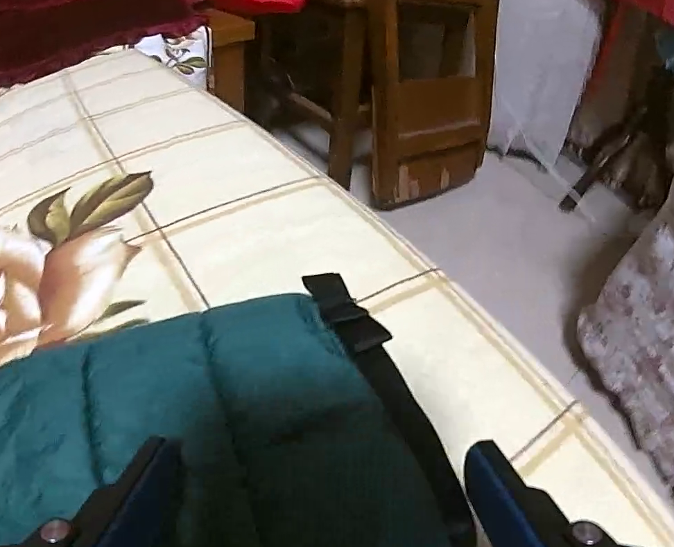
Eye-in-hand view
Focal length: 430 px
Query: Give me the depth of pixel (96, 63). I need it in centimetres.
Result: 43.0 centimeters.
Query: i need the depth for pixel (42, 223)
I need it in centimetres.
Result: 21.4 centimeters.
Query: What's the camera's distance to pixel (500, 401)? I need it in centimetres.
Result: 16.2 centimeters.
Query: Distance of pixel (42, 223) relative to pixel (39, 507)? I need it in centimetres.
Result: 18.4 centimeters.
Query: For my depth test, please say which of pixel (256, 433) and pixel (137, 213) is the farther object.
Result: Pixel (137, 213).
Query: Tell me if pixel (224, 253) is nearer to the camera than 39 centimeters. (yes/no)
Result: Yes.
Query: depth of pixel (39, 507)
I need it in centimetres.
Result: 9.1 centimeters.
